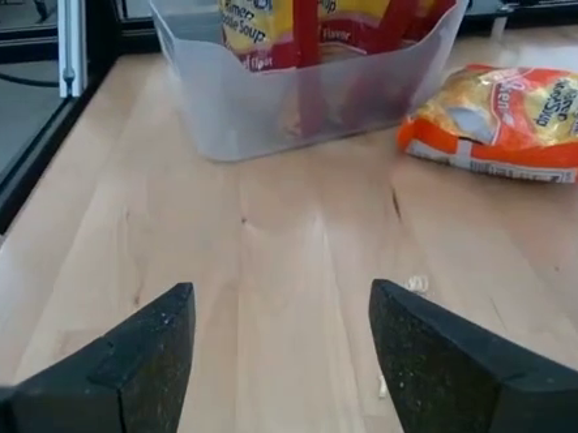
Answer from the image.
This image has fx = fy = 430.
Q1. Aligning with the orange packet at [516, 123]. Lateral correction? Vertical correction?
(A) 151 mm right / 30 mm down
(B) 151 mm left / 30 mm up
(C) 151 mm left / 30 mm down
(D) 151 mm right / 30 mm up
A1. (D)

Q2. How far away along the pointing direction is the orange packet at [516, 123] from the gripper fingertips?
(A) 497 mm
(B) 161 mm
(C) 283 mm
A2. (B)

